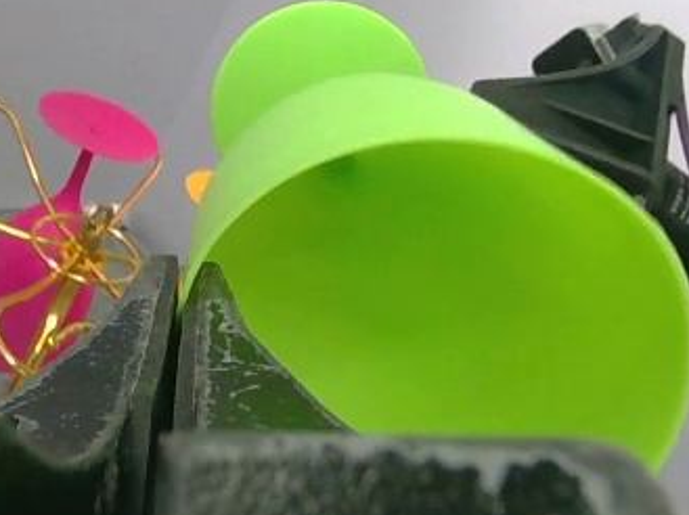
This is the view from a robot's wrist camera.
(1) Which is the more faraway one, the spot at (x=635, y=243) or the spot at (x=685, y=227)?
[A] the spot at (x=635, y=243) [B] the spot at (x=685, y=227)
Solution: B
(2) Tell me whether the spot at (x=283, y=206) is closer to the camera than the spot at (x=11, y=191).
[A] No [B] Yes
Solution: B
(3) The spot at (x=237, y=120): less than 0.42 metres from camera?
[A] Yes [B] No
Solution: A
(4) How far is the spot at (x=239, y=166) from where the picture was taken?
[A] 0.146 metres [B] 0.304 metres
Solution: A
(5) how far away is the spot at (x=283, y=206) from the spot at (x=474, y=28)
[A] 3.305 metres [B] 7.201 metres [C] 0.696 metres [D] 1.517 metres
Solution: C
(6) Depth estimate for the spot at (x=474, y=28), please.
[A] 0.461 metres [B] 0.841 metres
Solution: B
